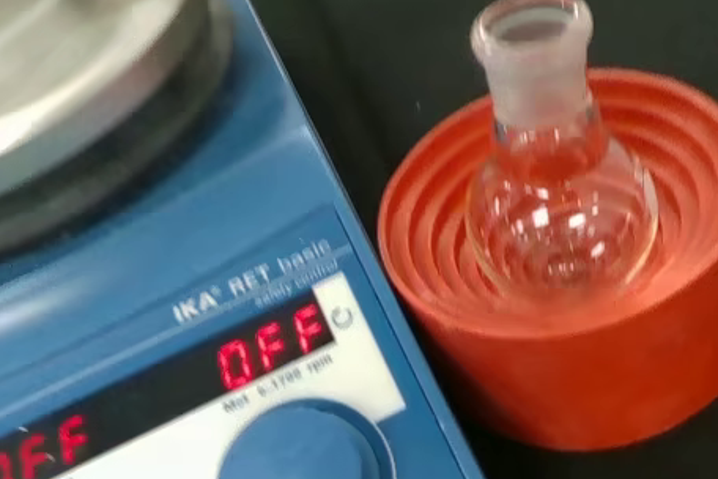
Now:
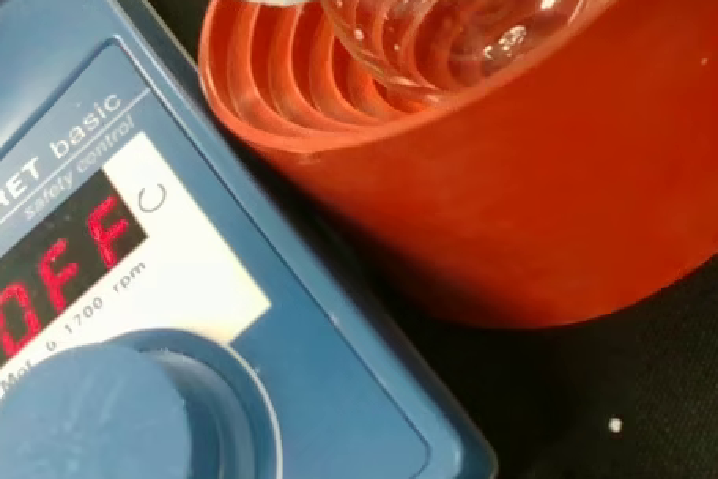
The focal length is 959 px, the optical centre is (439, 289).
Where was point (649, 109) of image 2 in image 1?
[645, 357]
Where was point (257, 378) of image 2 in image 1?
[388, 447]
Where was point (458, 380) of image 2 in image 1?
[484, 466]
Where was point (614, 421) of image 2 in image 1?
out of view
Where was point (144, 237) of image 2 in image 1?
[331, 339]
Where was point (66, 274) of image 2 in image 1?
[275, 347]
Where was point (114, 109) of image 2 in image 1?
[325, 251]
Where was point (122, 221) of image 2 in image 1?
[318, 325]
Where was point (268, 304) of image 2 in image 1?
[404, 406]
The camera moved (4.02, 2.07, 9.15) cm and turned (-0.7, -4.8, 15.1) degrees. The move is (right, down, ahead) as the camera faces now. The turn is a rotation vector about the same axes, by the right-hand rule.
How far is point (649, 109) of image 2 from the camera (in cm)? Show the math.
Same point in image 1: (645, 357)
Lens distortion: small
With the camera's turn undone = (645, 357) rotated by (0.7, 4.8, -15.1) degrees = (739, 279)
Disparity in y = 279 - 109 = 170 px
Pixels from centre = 279 - 289 = -10 px
Depth = (focal length · move down - pixels from centre · move ahead) / disparity = (959 · 2.07 - (-10) · 9.15) / 170 = (1985.13 - (-91.5)) / 170 = 2076.63 / 170 = 12.2 cm
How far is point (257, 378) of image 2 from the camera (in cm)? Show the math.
Same point in image 1: (388, 447)
Lens distortion: small
With the camera's turn undone = (388, 447) rotated by (0.7, 4.8, -15.1) degrees = (509, 433)
Disparity in x = 509 - 257 = 252 px
Pixels from centre = 509 - 439 = 70 px
Depth = (focal length · move right - pixels from centre · move ahead) / disparity = (959 · 4.02 - 70 · 9.15) / 252 = (3855.18 - 640.5) / 252 = 3214.68 / 252 = 12.8 cm
